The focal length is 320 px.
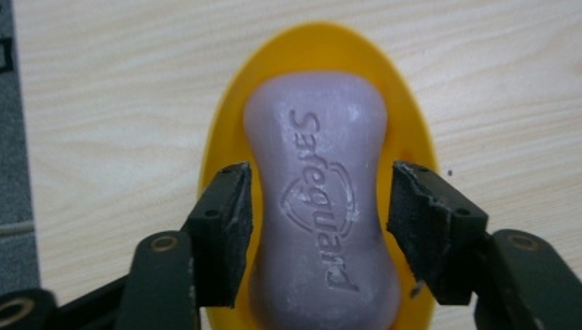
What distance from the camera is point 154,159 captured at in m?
0.152

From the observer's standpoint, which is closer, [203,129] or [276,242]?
[276,242]

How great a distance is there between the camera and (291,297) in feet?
0.256

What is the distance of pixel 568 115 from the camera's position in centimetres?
16.7

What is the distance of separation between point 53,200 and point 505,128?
8.82 inches

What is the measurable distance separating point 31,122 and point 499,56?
24.1cm

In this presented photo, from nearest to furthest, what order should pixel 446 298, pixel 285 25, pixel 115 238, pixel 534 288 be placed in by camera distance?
pixel 534 288 → pixel 446 298 → pixel 115 238 → pixel 285 25

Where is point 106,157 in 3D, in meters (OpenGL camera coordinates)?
(-0.087, 0.003, -0.151)

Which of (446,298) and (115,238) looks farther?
(115,238)

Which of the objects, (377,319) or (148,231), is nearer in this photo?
(377,319)

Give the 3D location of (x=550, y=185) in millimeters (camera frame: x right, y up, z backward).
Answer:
(133, -11, -159)

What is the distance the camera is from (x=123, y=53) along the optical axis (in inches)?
6.28

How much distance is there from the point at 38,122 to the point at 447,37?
0.695 ft

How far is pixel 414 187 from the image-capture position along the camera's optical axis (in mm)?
82

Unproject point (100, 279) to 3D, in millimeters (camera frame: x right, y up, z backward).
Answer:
(-84, -51, -142)

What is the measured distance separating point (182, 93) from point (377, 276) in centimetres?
12.5

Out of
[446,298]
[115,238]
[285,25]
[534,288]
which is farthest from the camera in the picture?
[285,25]

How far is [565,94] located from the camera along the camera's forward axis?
168mm

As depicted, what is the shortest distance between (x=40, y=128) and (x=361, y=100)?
0.152 meters

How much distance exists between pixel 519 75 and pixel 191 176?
180 millimetres

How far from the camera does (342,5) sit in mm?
170

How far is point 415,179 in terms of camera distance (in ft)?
0.277

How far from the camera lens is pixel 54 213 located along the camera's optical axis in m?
0.145
